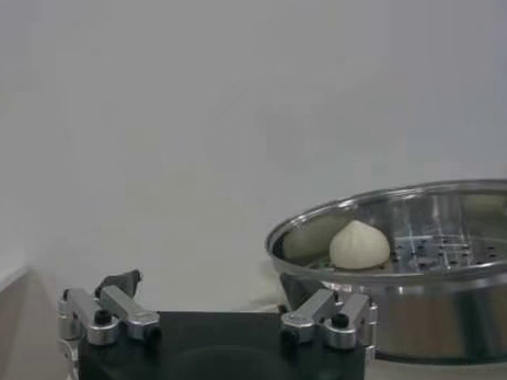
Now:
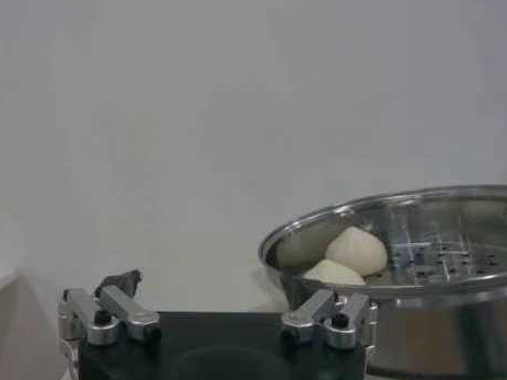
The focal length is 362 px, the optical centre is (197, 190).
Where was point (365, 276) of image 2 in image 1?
[368, 268]
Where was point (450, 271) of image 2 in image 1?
[451, 262]
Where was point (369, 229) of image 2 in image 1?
[372, 223]
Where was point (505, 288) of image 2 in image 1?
[502, 275]
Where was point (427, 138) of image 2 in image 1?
[429, 134]
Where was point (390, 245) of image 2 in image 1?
[392, 238]
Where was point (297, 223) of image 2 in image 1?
[302, 217]
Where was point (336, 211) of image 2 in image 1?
[340, 206]
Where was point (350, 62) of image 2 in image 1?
[354, 60]
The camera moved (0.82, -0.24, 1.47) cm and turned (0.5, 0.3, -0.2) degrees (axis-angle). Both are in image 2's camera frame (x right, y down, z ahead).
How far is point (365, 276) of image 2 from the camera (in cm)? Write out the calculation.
Same point in image 1: (368, 268)
Lens distortion: small
Corrected for the turn = (368, 268) rotated by (-0.5, -0.3, 0.2) degrees = (366, 272)
Shift in y = 272 − 276 = -4 px, too small to triangulate
Depth by eye ≈ 44.4 cm
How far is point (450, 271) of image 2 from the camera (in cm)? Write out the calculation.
Same point in image 1: (451, 262)
Lens distortion: small
Corrected for the turn = (451, 262) rotated by (-0.5, -0.3, 0.2) degrees = (448, 266)
Shift in y = 266 − 271 = -5 px, too small to triangulate
Depth by eye ≈ 41.3 cm
